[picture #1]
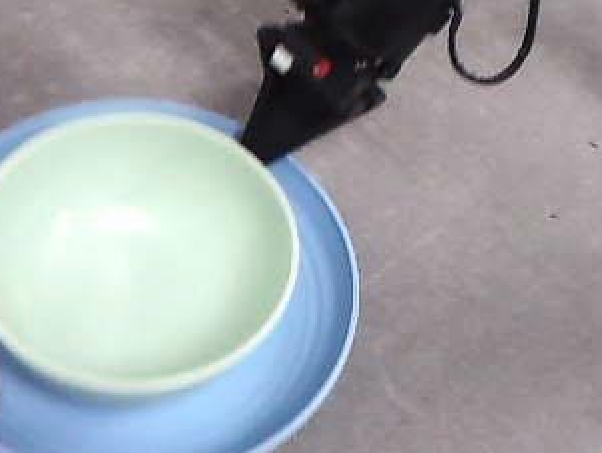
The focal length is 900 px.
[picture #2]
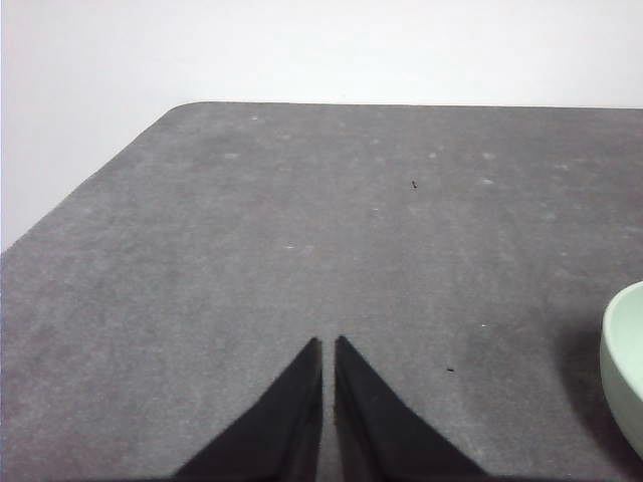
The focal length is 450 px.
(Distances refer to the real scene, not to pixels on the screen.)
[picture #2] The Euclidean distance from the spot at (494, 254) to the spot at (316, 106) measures 42.5 centimeters.
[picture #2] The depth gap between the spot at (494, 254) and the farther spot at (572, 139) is 21.2 centimeters.
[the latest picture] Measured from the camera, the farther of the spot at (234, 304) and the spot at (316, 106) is the spot at (316, 106).
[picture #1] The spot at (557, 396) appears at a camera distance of 46.8 centimeters.
